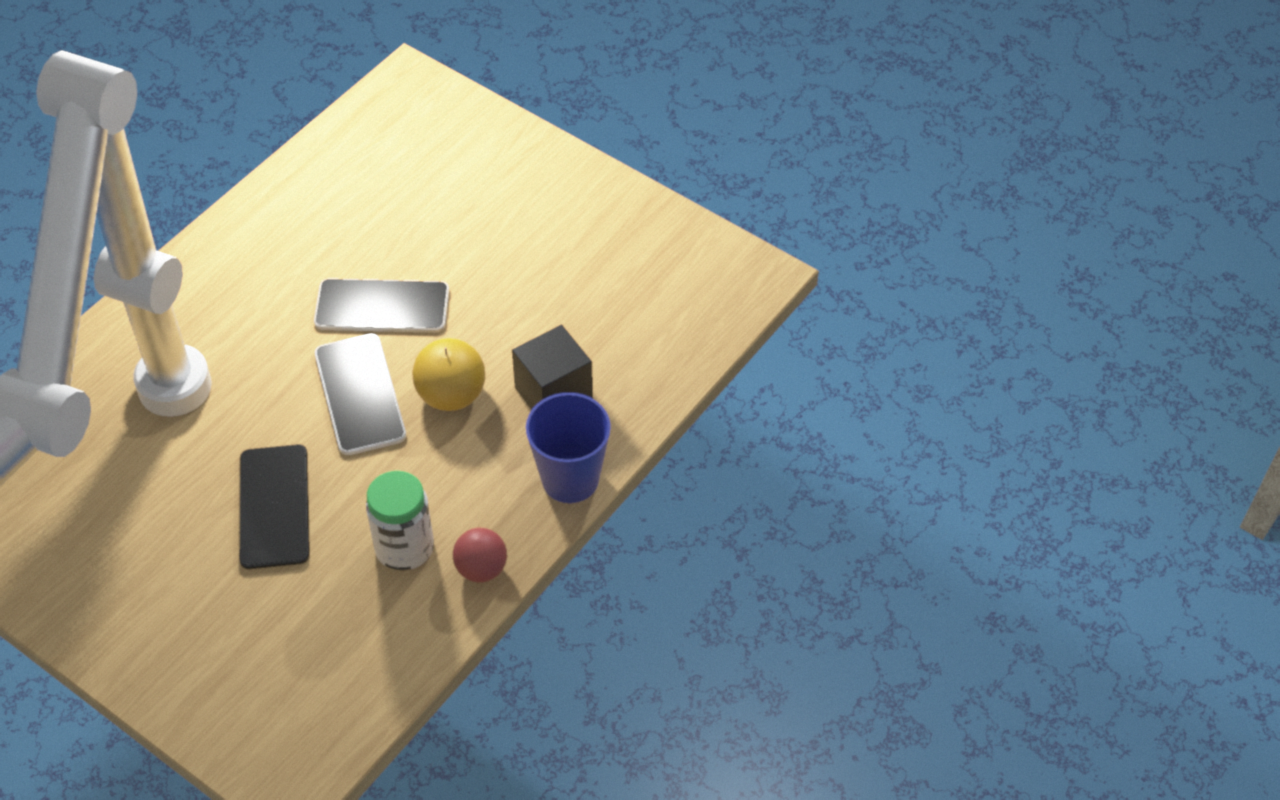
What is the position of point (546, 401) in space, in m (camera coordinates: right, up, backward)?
(-0.098, -0.002, -1.951)

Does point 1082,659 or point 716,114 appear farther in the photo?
point 716,114

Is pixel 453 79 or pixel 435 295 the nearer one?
pixel 435 295

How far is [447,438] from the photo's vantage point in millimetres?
2040

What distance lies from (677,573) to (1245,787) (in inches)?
36.81

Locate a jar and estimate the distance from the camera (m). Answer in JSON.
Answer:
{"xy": [399, 520], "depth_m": 1.862}

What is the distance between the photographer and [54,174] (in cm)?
167.8

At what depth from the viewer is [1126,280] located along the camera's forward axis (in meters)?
3.406

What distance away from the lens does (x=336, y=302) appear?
7.030 feet

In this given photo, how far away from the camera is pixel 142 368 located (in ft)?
6.729

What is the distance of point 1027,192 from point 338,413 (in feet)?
6.155

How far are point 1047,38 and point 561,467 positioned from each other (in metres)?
2.231

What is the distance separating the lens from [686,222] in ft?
7.316

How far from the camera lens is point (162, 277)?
74.75 inches

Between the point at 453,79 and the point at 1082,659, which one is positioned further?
the point at 1082,659

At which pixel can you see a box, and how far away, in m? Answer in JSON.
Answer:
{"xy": [551, 367], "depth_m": 2.009}

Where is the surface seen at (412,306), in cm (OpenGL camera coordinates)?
(-26.2, 10.8, -214.0)

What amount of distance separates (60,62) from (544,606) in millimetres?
1490

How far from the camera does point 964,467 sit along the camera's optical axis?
315.9 centimetres
